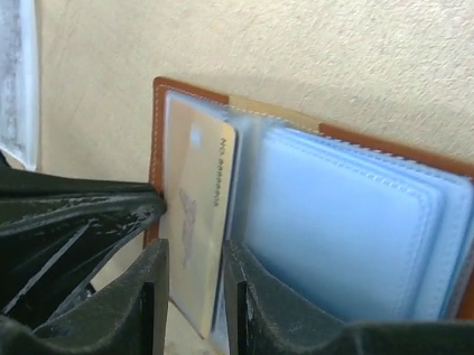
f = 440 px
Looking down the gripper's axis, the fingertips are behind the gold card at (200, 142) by 42 mm.
